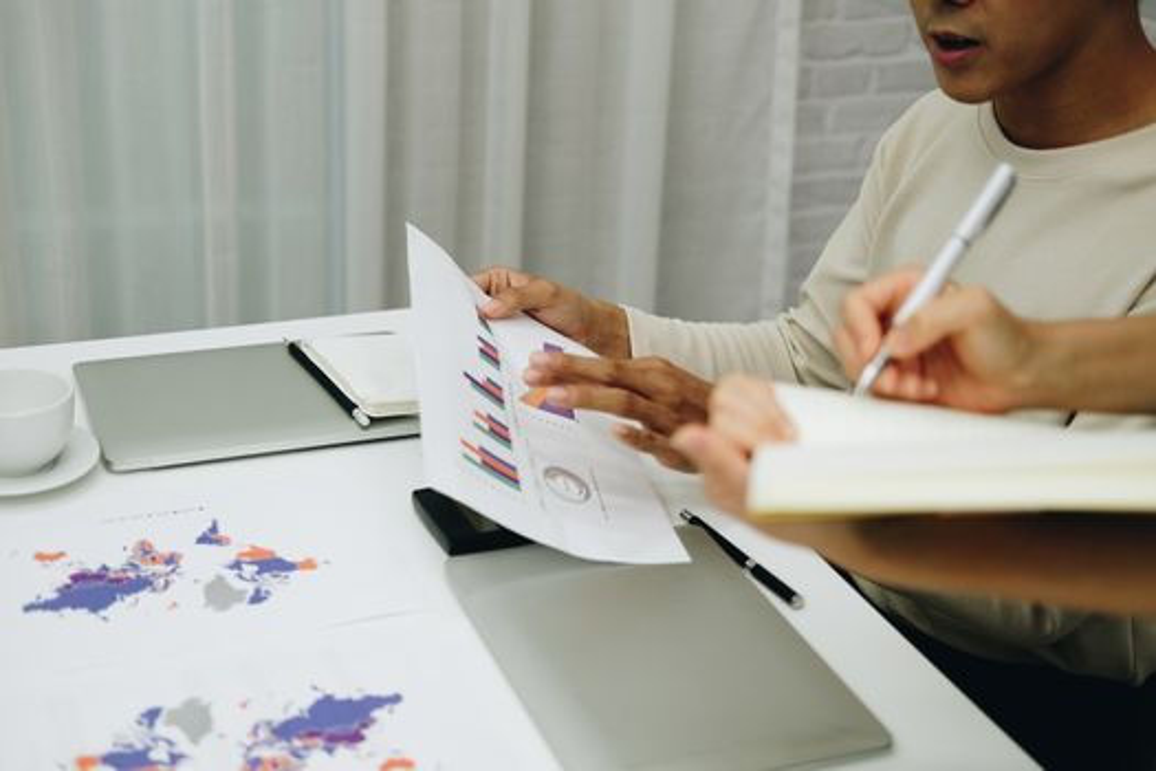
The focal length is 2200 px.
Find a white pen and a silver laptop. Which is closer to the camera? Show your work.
White pen: pixel (945, 263), depth ≈ 124.3 cm
Silver laptop: pixel (214, 406), depth ≈ 164.3 cm
Comparison: 124.3 < 164.3
Closer to the camera: white pen
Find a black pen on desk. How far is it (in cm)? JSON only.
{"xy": [747, 562], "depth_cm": 144.9}
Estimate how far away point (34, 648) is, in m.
1.335
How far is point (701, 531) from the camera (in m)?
1.491
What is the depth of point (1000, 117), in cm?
172.5
